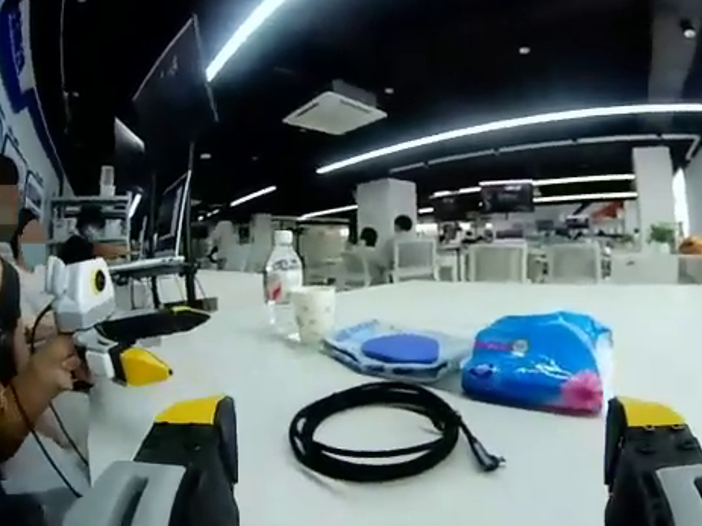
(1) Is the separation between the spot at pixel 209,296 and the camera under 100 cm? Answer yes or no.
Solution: No.
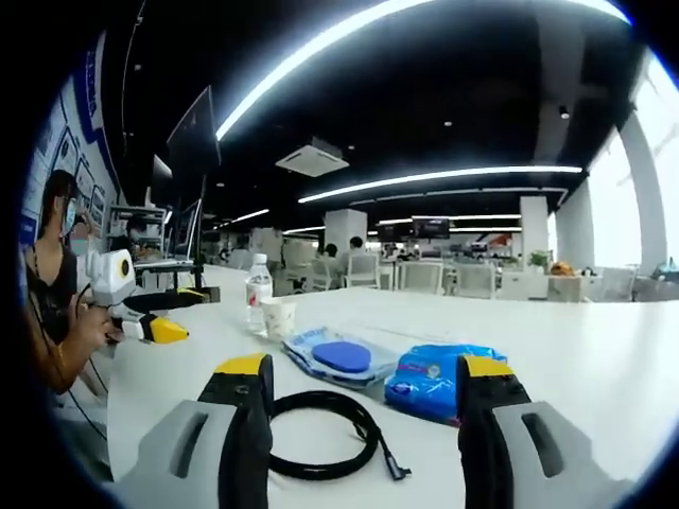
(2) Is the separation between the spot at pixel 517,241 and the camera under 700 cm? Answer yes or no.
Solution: Yes.
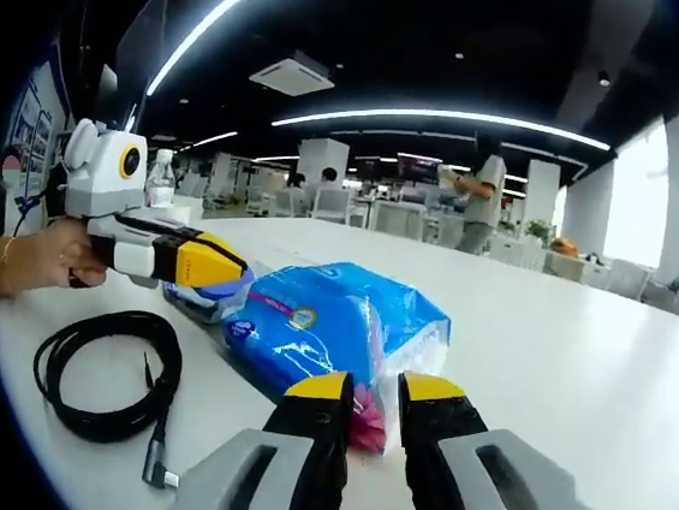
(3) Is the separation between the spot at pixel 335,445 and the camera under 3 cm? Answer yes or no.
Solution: No.
